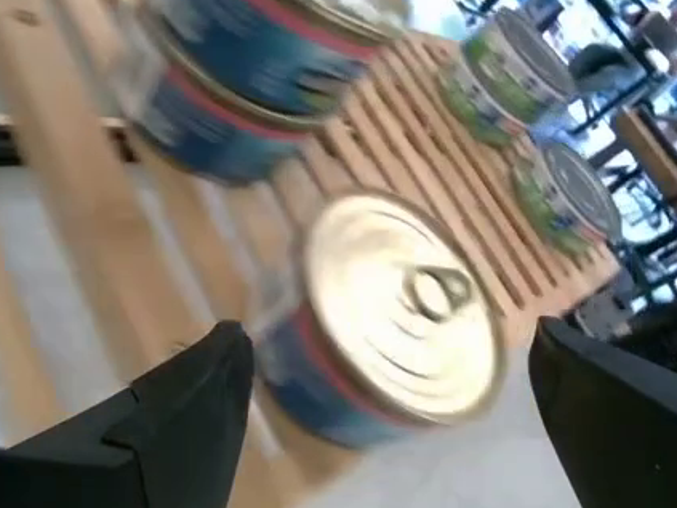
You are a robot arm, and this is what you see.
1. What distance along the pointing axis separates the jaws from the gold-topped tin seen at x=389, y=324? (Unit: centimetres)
4.4 centimetres
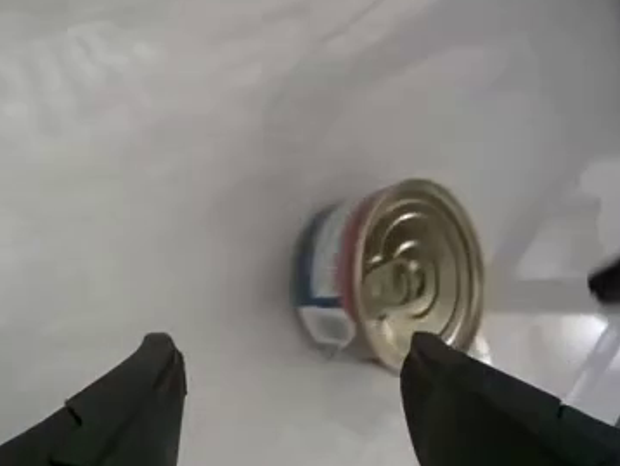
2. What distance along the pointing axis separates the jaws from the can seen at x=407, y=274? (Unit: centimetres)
12.6 centimetres
